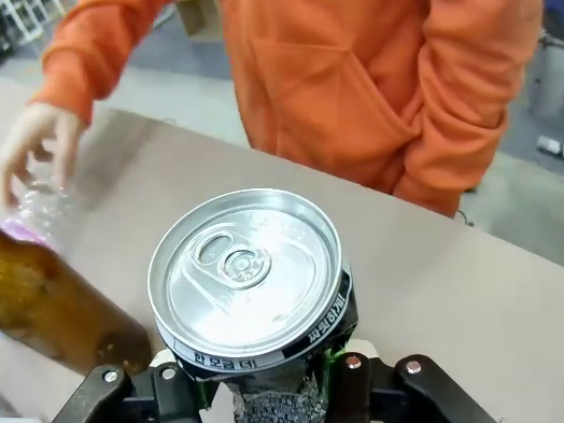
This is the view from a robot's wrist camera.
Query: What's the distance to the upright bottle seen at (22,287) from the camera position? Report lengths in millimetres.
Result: 152 millimetres
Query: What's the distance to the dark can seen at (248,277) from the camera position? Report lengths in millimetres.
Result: 107 millimetres
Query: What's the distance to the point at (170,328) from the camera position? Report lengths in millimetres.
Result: 99 millimetres
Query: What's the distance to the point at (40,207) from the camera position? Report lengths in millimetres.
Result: 375 millimetres
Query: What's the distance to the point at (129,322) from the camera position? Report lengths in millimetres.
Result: 231 millimetres
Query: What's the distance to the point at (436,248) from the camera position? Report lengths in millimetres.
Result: 261 millimetres
